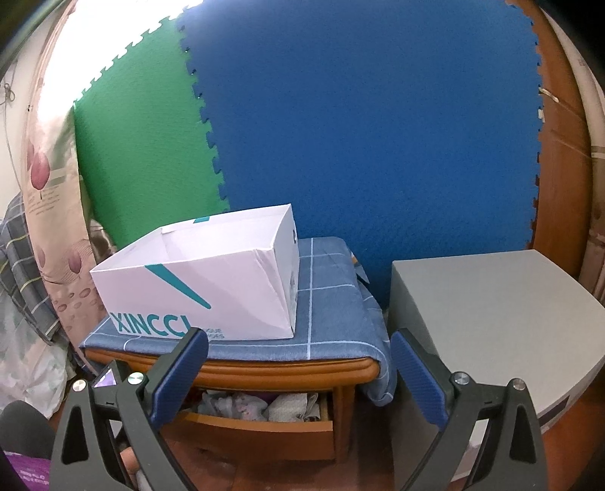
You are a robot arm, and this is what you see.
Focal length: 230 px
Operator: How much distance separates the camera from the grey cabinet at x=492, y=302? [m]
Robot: around 0.280 metres
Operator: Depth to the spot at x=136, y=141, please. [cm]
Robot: around 52.1 centimetres
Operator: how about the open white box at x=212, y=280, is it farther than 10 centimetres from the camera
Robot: yes
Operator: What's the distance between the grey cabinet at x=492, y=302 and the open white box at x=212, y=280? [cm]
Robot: around 41.4 centimetres
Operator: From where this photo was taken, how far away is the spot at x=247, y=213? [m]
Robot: around 0.420 metres
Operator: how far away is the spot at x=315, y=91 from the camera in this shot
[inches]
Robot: around 17.0 inches
